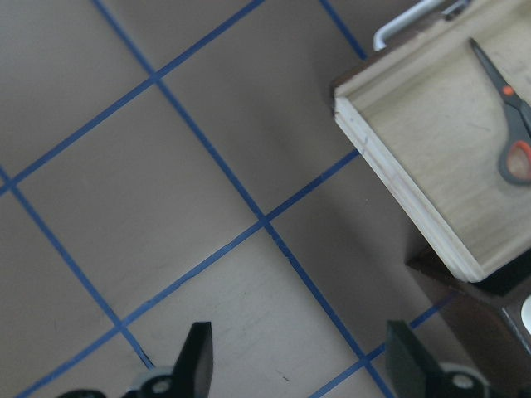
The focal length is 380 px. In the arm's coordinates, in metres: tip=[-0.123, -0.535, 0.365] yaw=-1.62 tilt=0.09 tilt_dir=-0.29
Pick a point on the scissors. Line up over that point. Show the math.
Scissors: at (515, 157)
Spot straight below the gripper: (271, 236)
Error right in the picture ≈ 0.273 m
Error up in the picture ≈ 0.097 m
Picture right, in the arm's axes = (cos(yaw), sin(yaw)) = (cos(-1.62), sin(-1.62)) = (-0.049, -0.999)
Picture up, in the arm's axes = (-sin(yaw), cos(yaw)) = (0.999, -0.049)
Move = error right × picture right + error up × picture up = 0.273 × (-0.049, -0.999) + 0.097 × (0.999, -0.049) = (0.084, -0.277) m
New position = tip + move = (-0.123, -0.535) + (0.084, -0.277) = (-0.039, -0.812) m
Length of the move = √(0.084² + (-0.277)²) = 0.289 m
Lined up before the move (within 0.02 m)? 0.289 ≥ 0.02, so no
